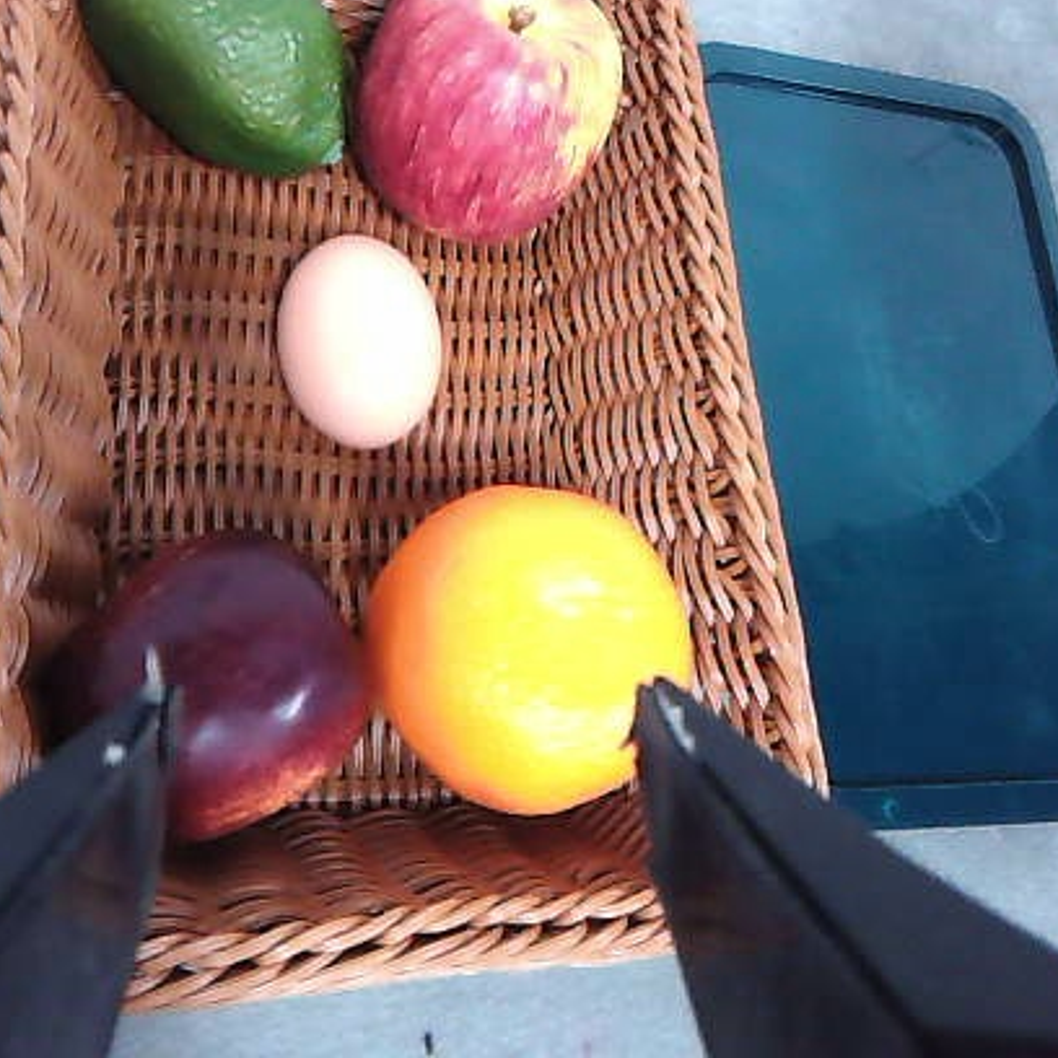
Which is it in the photo: is the egg to the left or to the right of the basket located at (128, 421)?
=> right
Is the egg narrower than 0.1 metres or not?
=> Yes
Which direction on screen, down or up, brings the green avocado to the basket located at (128, 421)?
=> down
Tell me whether the green avocado needs to go down or up in the image to reach the egg.
=> down
Without touching the camera, which way should the green avocado be moved sideways so that it's centred horizontally in the frame?
=> right
